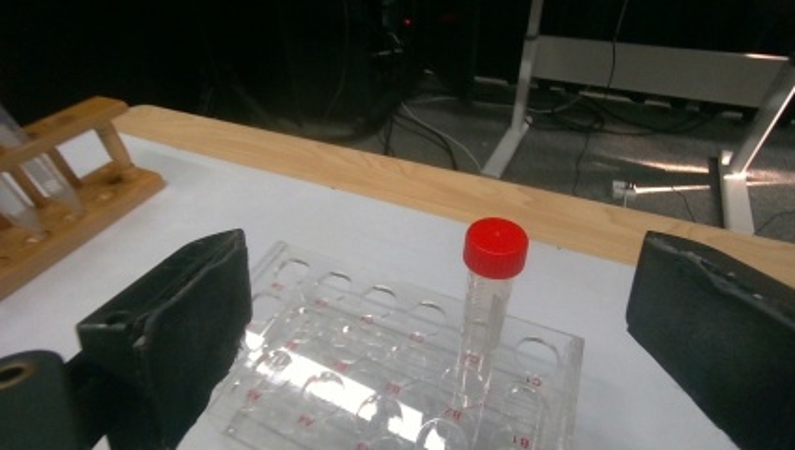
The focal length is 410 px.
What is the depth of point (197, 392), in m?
0.068
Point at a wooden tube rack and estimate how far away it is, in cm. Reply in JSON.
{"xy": [120, 184], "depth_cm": 36.8}
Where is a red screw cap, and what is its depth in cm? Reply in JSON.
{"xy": [497, 242], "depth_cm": 13.3}
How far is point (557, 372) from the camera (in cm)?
15.6
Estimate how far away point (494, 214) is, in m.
0.371
